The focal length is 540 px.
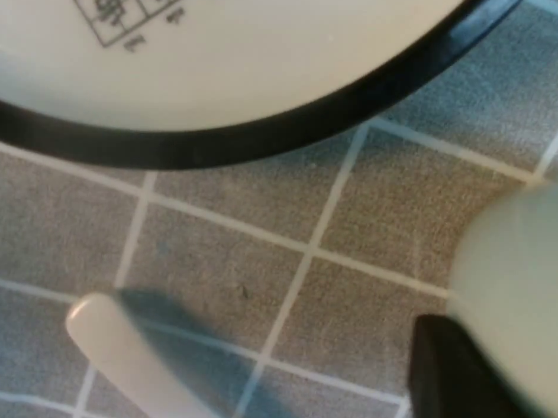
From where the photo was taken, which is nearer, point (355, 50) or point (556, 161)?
point (355, 50)

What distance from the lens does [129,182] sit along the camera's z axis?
144 mm

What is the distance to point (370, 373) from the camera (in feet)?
0.551

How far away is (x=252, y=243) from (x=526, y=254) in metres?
0.074

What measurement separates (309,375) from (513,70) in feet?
0.345

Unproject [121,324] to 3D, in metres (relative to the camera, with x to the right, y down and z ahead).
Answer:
(-0.046, 0.033, 0.155)

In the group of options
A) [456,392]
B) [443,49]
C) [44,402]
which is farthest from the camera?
[44,402]

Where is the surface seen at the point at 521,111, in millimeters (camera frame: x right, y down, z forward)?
(62, -25, 138)

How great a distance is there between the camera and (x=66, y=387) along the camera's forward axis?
16.9 centimetres

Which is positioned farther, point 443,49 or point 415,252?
point 415,252

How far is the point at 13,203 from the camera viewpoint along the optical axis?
0.479ft

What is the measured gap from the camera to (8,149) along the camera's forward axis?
14.1 centimetres

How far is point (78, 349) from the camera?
0.537 feet

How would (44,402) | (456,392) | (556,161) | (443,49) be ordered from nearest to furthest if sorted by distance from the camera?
(456,392) → (443,49) → (556,161) → (44,402)

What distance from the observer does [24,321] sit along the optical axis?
160 mm

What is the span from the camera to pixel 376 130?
140 mm

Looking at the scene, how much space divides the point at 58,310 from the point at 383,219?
9.8cm

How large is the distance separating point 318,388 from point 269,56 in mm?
105

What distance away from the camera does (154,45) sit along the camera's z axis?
0.123 meters

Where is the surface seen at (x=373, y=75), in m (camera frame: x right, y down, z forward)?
(0.020, -0.028, 0.113)

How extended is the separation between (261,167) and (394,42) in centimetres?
4.8

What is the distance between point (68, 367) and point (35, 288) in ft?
0.094

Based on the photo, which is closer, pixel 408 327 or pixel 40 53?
pixel 40 53
